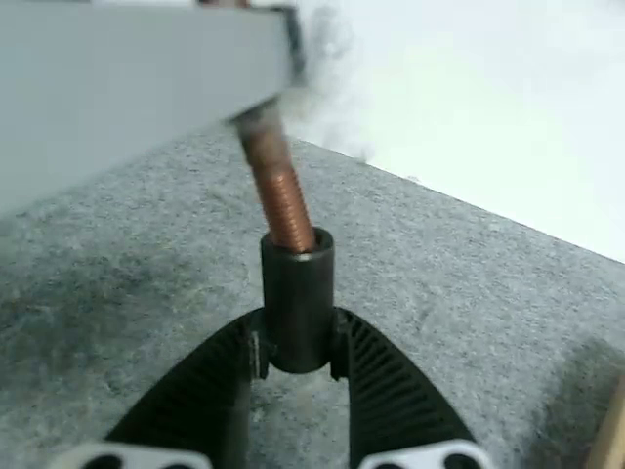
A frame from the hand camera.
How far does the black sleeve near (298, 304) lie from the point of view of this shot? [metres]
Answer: 0.113 m
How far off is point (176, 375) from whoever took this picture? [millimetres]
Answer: 94 mm
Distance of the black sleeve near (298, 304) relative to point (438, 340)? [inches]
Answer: 7.5 in
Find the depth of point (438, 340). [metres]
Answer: 0.279 m
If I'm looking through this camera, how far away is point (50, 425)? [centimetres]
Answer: 19.7 cm
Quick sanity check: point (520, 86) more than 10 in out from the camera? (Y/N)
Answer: Y
